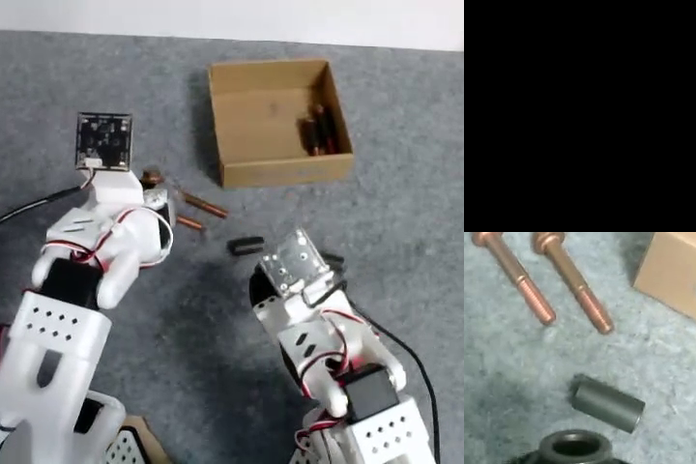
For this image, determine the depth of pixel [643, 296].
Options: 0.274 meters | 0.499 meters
0.274 meters
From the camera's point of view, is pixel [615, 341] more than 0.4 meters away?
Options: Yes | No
No
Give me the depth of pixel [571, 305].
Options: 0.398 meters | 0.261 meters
0.261 meters
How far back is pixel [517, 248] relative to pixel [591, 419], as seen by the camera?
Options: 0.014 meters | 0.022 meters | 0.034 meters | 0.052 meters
0.052 meters
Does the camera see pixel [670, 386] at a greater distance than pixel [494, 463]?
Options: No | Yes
Yes
